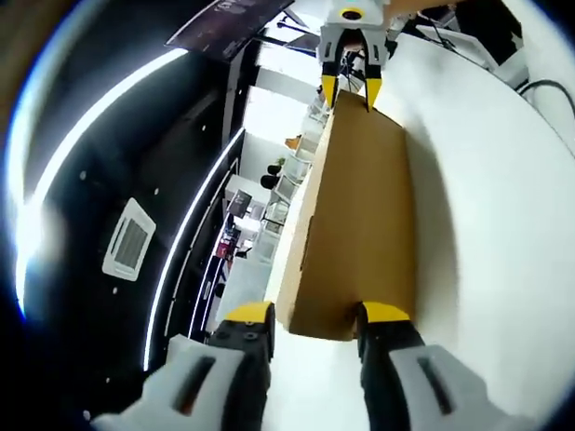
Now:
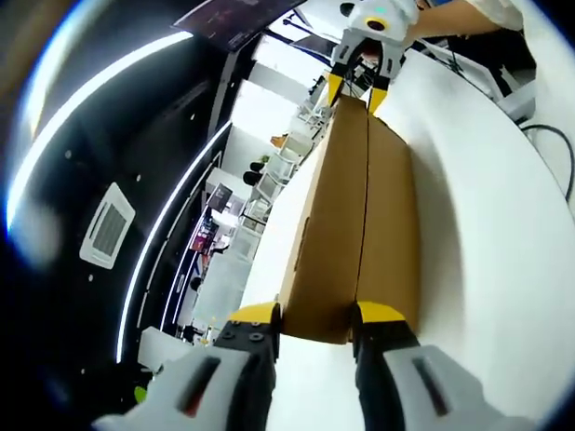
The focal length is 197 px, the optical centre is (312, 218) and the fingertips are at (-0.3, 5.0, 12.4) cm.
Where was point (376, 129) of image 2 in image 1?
[371, 120]
